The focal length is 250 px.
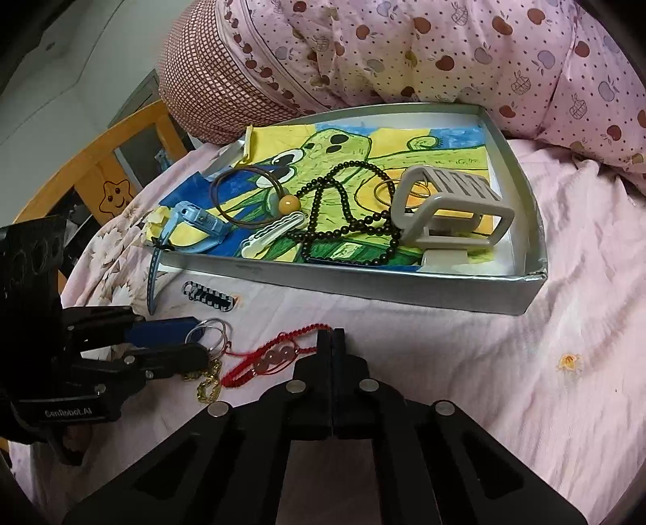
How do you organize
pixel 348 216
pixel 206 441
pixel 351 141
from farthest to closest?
pixel 351 141, pixel 348 216, pixel 206 441

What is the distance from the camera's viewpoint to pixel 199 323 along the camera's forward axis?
0.157 m

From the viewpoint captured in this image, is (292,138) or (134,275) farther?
(292,138)

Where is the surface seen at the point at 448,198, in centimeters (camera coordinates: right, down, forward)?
(5.1, -3.1, 9.0)

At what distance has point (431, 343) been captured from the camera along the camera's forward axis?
0.357ft

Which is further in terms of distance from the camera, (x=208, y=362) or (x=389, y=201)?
(x=389, y=201)

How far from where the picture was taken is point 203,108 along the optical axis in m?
0.353

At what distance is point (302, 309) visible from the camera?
0.147 meters

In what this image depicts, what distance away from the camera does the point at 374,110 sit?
0.256m

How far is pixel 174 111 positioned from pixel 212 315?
1.883 feet

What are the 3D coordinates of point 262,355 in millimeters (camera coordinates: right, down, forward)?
(-36, 47, 132)

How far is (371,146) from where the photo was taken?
249mm

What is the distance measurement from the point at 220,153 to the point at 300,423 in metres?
0.505

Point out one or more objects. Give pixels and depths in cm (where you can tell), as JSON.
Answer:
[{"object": "red bracelet", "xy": [269, 358]}, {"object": "silver tray", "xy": [404, 285], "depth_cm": 11.1}]

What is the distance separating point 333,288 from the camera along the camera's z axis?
138 mm

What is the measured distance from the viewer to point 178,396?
12.5 cm

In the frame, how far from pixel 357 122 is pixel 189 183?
0.234m
